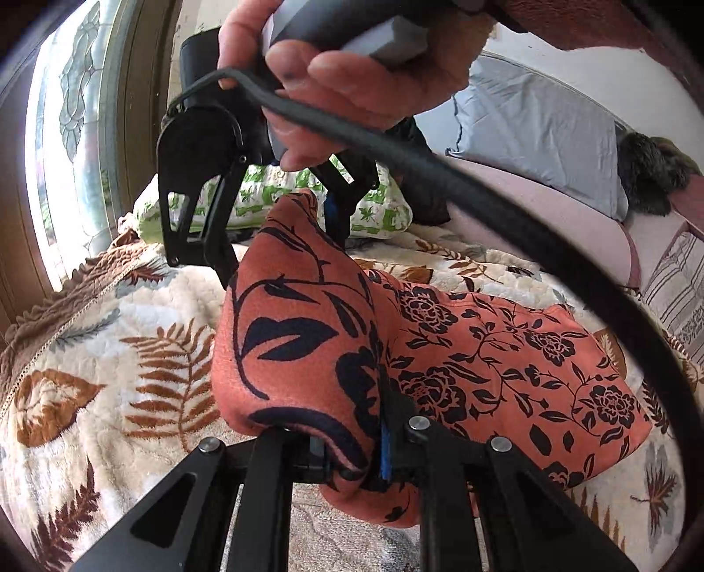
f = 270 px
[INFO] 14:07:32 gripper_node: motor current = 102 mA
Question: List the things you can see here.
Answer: gripper, hand, cable, floral fabric, leaf-print blanket, pillows, decorative glass window

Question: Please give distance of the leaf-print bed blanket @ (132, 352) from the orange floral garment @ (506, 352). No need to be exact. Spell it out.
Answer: thirty-nine centimetres

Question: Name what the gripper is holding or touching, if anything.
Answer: orange fabric with dark floral print

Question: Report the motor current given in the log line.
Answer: The motor current is 102 mA.

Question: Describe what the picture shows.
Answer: A hand and a black gripper are over a leaf-print blanket, with the gripper's jaws on a piece of orange floral fabric, and pillows and a decorative glass window are behind.

